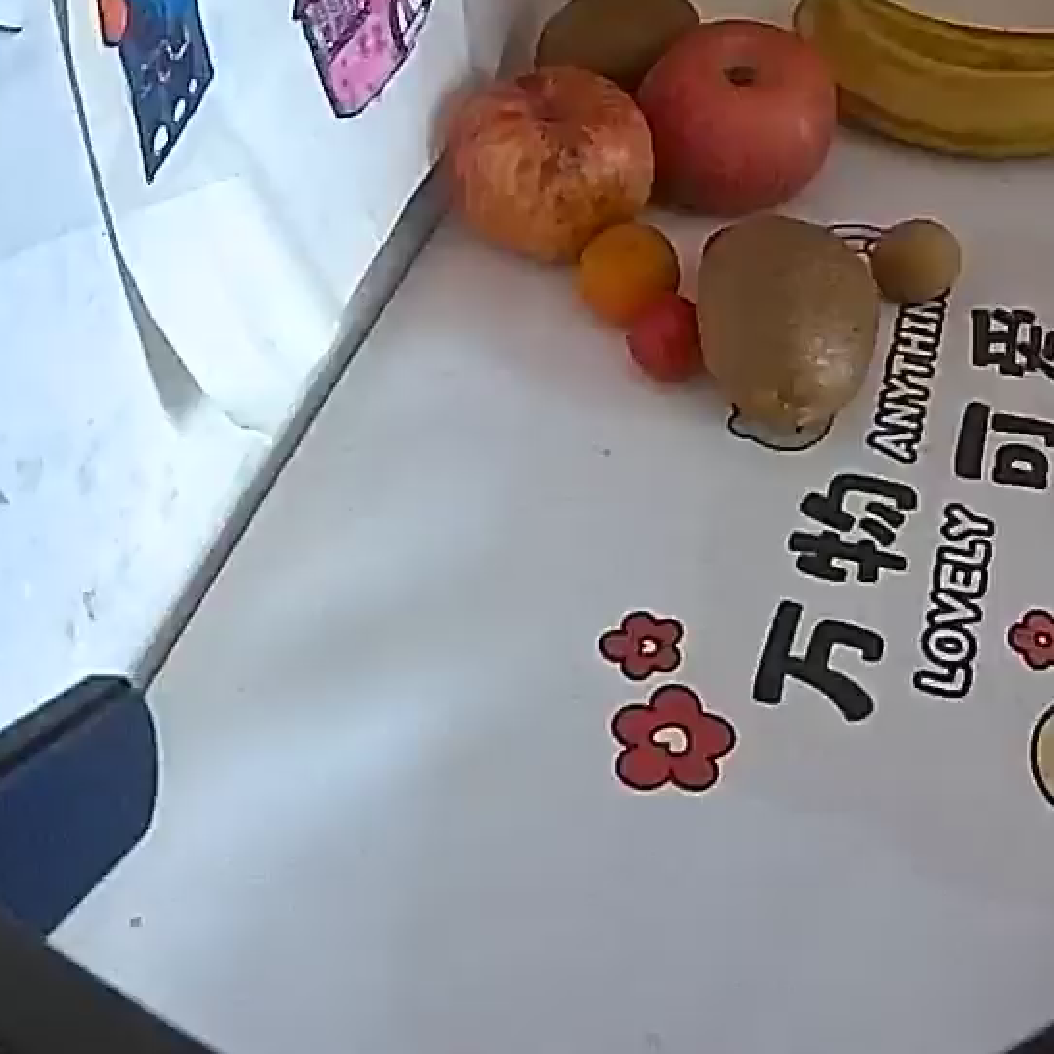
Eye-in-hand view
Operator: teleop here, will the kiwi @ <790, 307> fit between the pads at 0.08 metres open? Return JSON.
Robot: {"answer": true}
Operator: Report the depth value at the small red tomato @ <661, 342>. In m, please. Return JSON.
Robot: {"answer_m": 0.443}
